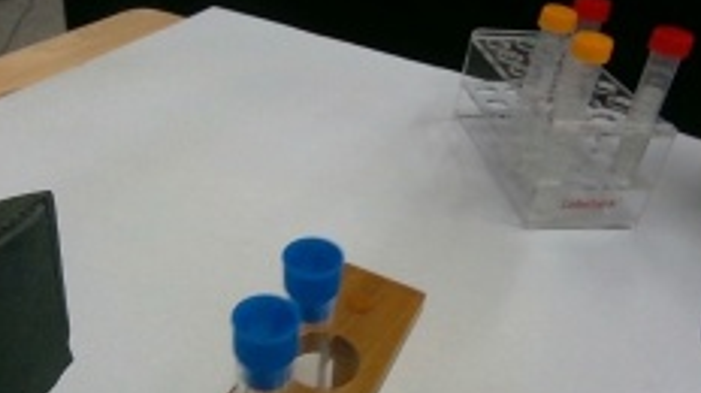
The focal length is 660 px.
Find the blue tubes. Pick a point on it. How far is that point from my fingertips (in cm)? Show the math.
Where the fingertips would meet: pixel (378, 238), depth ~ 11.4 cm
Blue tubes: pixel (285, 312), depth ~ 15.6 cm
Forward = object depth - fingertip depth = 15.6 - 11.4 = 4.2 cm
Right of the fingertips ~ -1.8 cm
Down from the fingertips ~ 2.0 cm
Total distance = sqrt(forward**2 + right**2 + down**2) = sqrt(4.2**2 + (-1.8)**2 + 2.0**2) = 5.0 cm
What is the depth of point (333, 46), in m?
0.647
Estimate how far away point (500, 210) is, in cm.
43.2
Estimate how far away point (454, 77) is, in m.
0.615
